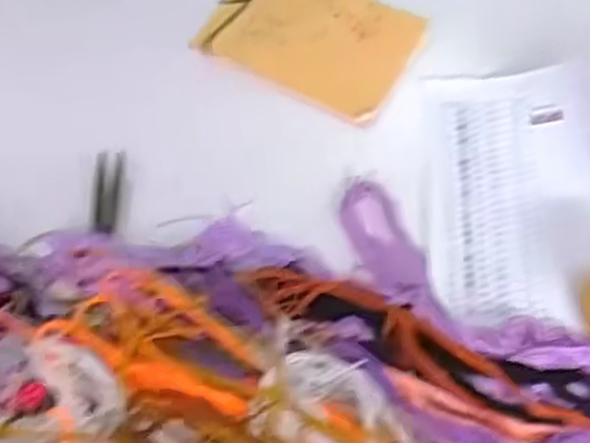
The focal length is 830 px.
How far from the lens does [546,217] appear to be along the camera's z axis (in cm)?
78.3

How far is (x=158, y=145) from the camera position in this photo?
830mm

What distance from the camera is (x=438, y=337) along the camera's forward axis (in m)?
0.67

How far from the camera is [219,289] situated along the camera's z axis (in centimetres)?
68.3

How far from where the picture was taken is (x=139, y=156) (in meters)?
0.83

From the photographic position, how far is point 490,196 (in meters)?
0.80

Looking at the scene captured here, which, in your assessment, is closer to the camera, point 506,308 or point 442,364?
point 442,364

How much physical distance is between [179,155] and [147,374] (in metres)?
0.26

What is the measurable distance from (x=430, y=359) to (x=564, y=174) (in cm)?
25.7

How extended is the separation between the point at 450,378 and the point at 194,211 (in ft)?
0.97

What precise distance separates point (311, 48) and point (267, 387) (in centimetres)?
40.8

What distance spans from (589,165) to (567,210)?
0.05m

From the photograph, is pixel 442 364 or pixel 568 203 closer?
pixel 442 364

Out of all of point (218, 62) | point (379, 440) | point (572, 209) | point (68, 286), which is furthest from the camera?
point (218, 62)

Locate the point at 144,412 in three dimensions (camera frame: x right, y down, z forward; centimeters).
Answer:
(-11.4, 14.4, 62.8)

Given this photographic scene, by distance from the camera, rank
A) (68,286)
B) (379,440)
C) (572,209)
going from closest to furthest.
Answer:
(379,440) < (68,286) < (572,209)

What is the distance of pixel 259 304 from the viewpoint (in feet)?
2.21

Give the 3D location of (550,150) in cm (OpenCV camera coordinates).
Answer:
(25.0, -7.0, 81.6)

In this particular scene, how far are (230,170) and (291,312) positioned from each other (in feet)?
0.64

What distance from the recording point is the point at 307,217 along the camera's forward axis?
790 mm

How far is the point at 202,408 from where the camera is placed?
62.9 cm

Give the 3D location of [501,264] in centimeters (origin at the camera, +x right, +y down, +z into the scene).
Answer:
(19.0, 4.0, 76.3)
